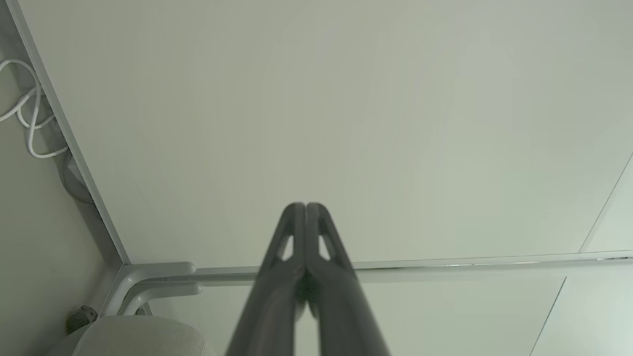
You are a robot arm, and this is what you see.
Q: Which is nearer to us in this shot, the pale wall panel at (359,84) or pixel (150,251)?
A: pale wall panel at (359,84)
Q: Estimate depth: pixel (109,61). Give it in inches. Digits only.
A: 25.0
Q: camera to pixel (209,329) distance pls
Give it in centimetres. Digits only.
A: 106.4
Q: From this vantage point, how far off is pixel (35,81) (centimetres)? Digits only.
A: 70.0
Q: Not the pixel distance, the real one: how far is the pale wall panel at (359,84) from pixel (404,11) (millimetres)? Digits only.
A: 142
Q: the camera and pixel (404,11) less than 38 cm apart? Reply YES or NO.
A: NO
